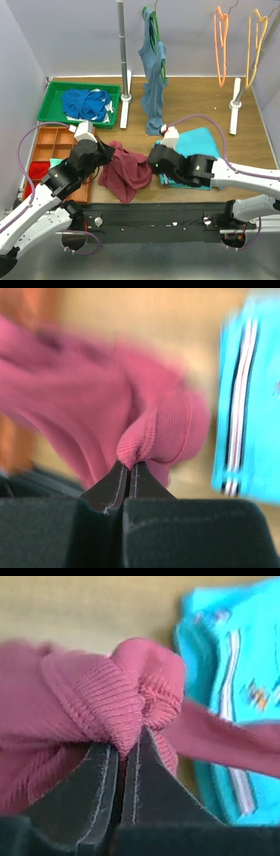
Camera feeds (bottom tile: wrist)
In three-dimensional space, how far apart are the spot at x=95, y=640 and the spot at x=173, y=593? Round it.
0.09 m
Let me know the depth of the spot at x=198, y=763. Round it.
0.40 m
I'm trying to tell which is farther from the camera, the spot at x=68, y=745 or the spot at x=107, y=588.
the spot at x=107, y=588
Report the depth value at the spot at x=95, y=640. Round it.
0.37 m
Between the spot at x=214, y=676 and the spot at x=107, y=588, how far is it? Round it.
0.11 m
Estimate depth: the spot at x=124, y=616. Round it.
0.38 m
